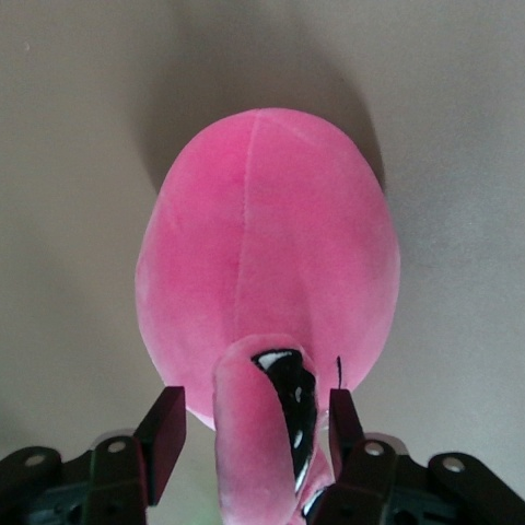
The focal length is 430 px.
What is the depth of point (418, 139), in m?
0.230
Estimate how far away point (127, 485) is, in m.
0.093
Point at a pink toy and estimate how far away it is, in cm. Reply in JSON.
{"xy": [268, 270], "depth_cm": 15.4}
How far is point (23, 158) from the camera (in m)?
0.304
